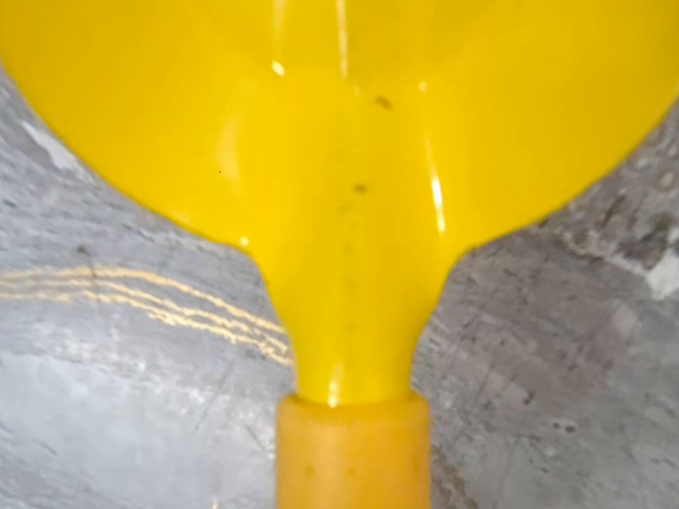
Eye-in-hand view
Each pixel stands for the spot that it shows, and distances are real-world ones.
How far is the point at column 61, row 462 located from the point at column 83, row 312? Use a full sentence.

A straight line from the point at column 61, row 462 to the point at column 83, row 312 would be 3.0 centimeters long.

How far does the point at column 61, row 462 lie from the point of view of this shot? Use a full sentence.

The scene depth at the point at column 61, row 462 is 13.5 centimeters.

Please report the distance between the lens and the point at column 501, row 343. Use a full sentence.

The camera is separated from the point at column 501, row 343 by 12.0 centimeters.

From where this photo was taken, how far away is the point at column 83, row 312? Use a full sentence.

The distance between the lens and the point at column 83, row 312 is 13.3 centimeters.

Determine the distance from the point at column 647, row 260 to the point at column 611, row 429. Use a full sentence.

The direct distance between the point at column 647, row 260 and the point at column 611, row 429 works out to 2.9 centimeters.

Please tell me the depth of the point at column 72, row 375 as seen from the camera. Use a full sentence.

The range from the camera to the point at column 72, row 375 is 13.4 centimeters.

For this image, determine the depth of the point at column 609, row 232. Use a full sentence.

The range from the camera to the point at column 609, row 232 is 11.7 centimeters.

